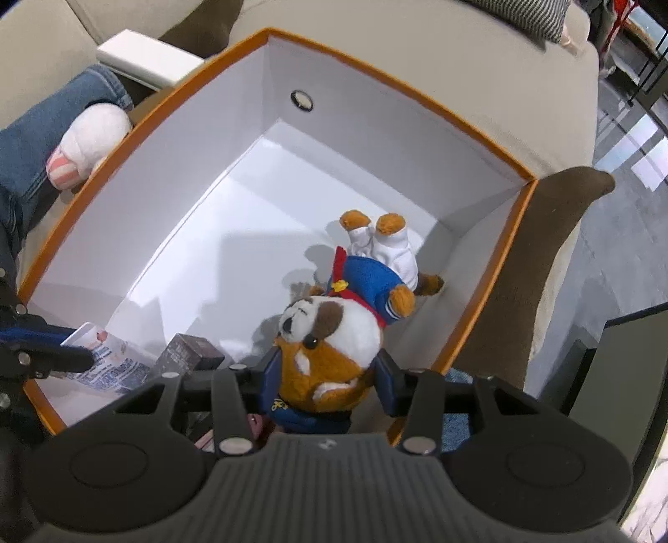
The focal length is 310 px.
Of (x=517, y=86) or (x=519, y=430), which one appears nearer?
(x=519, y=430)

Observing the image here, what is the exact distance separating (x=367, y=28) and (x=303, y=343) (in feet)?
1.374

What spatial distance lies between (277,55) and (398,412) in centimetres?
24.6

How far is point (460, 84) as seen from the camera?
11.16 inches

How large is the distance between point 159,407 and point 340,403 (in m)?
0.075

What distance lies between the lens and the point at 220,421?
0.066m

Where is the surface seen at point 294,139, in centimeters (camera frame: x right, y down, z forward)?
(-3.1, -13.3, 26.4)

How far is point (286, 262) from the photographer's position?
23.6 cm

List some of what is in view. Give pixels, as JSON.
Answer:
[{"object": "packet", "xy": [111, 361]}, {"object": "checked black-and-white pillow", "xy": [530, 16]}, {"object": "glossy grey tiled floor", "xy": [626, 138]}, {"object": "larger brown cushion", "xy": [560, 233]}]

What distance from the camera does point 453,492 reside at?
4.1cm

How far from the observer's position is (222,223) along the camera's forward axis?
24.7cm

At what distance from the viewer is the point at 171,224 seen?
0.809 feet

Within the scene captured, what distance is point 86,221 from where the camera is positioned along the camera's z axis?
16.1cm

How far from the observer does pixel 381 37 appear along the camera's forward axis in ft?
1.006

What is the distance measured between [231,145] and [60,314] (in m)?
0.200

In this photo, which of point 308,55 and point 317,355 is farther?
point 308,55

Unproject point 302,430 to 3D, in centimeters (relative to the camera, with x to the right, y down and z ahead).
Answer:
(-1.1, 6.5, 12.8)

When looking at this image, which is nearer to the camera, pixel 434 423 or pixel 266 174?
pixel 434 423
